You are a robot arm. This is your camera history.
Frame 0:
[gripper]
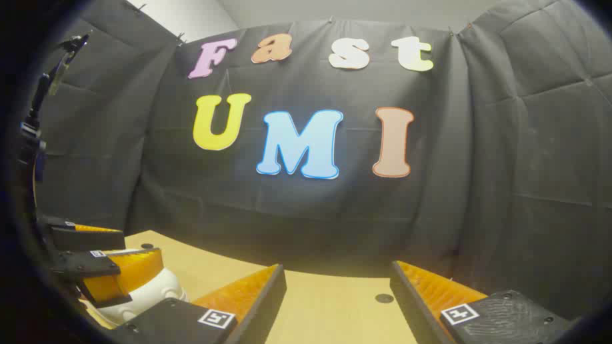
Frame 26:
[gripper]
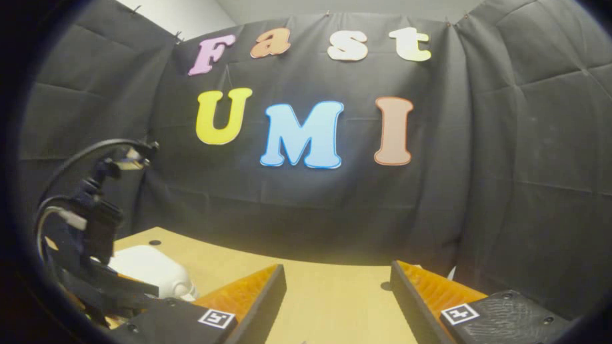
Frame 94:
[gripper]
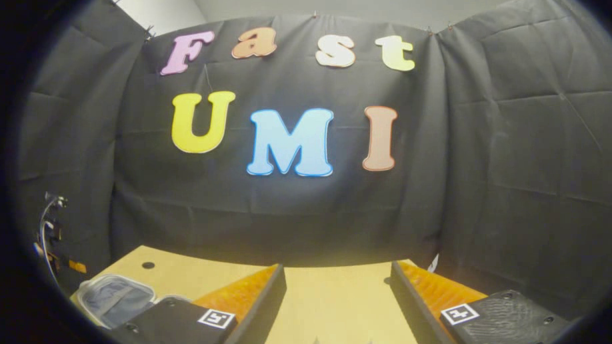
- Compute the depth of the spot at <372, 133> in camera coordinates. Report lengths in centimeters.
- about 82.7 centimetres
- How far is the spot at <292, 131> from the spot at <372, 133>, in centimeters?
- about 32.6 centimetres
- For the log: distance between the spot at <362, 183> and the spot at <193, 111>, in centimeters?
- about 83.2 centimetres
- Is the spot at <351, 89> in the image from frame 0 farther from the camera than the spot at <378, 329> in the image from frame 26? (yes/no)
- yes
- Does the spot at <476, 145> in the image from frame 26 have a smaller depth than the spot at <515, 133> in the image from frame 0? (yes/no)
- no
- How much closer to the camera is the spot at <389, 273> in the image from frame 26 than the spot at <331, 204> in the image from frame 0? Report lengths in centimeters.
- 20.5 centimetres
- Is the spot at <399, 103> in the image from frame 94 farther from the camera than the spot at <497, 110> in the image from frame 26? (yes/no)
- yes
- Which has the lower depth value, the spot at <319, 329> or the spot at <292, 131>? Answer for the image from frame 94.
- the spot at <319, 329>
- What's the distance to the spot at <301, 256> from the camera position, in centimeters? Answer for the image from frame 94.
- about 84.2 centimetres
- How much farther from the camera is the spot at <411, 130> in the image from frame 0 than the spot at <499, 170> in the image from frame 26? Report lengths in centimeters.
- 22.5 centimetres
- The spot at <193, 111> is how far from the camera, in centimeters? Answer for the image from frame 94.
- about 83.4 centimetres
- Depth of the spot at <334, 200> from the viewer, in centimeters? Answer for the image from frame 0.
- about 78.4 centimetres
